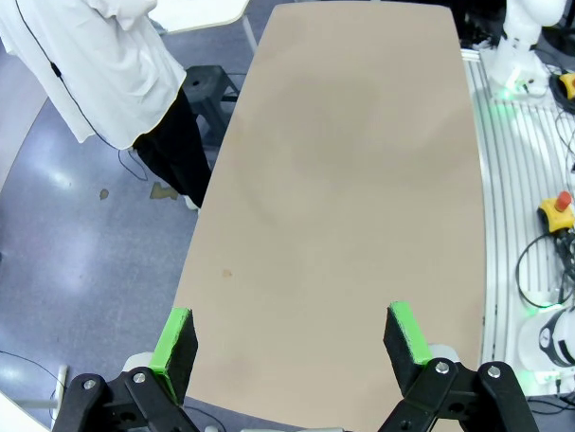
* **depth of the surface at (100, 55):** 2 ft
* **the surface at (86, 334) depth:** 5 ft
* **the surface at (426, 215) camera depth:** 2 ft
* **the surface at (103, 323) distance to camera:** 5 ft
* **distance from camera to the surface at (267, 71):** 3 ft
